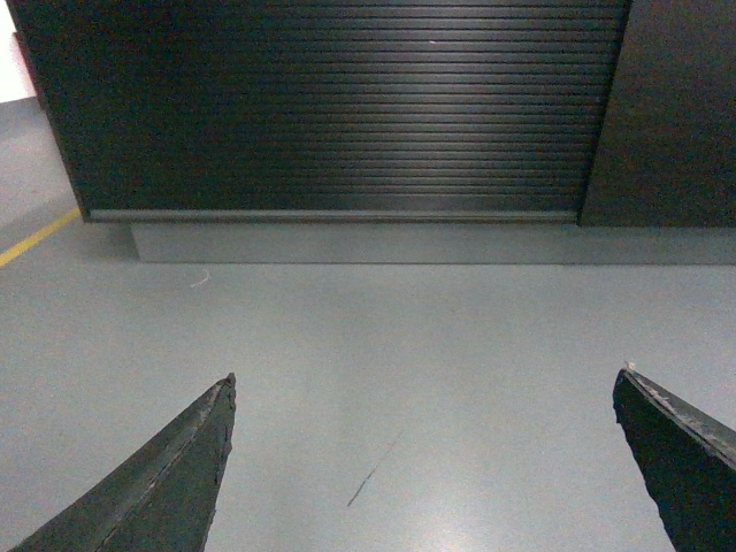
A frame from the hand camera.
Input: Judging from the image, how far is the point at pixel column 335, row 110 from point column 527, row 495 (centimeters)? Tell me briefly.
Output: 88.2 centimeters
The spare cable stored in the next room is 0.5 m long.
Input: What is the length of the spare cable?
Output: 0.5 m
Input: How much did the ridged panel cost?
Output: Can't tell from the photo
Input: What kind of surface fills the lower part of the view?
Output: It is a smooth, plain grey surface with a few small marks.
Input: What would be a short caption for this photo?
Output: Dark slatted panel above grey floor
